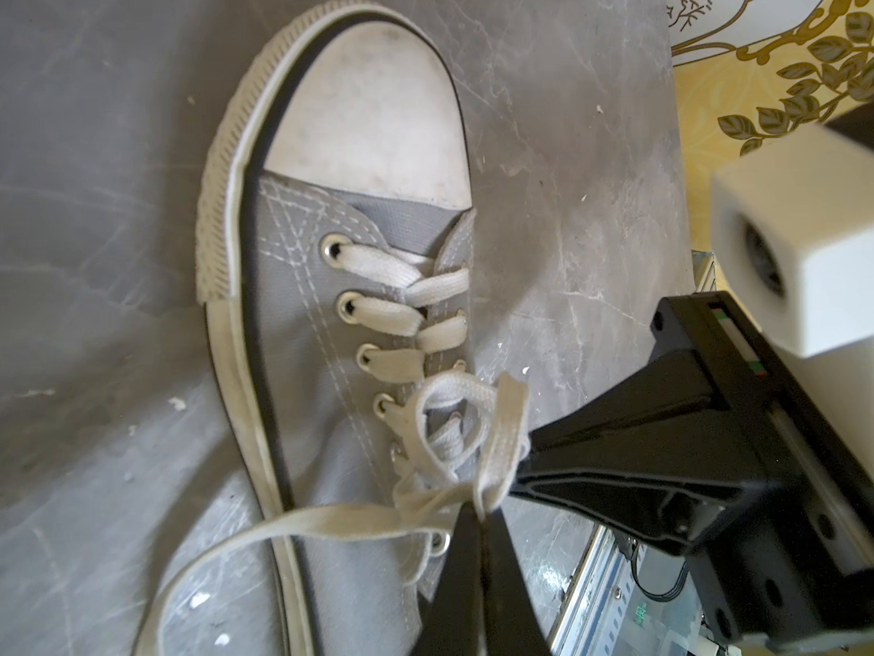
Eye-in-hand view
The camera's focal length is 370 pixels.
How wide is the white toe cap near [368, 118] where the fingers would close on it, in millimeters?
About 53 millimeters across.

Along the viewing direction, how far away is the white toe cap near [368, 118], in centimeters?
10.2 centimeters from the camera.

